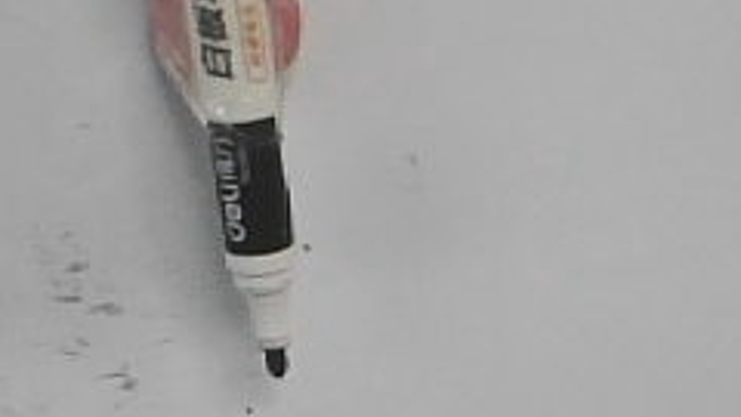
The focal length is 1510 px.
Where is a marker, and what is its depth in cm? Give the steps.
Location: (226, 4)
Edge pixels: (160, 53), (296, 46)
Size in pixels = √((296 − 160)² + (53 − 46)²) = 136 px
Real size ≈ 2.6 cm
Distance = focal length × real size ÷ size in pixels = 1510 × 2.6 ÷ 136 = 28.9 cm
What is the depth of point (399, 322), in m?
0.344
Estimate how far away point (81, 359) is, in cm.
33.6
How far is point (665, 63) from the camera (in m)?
0.327
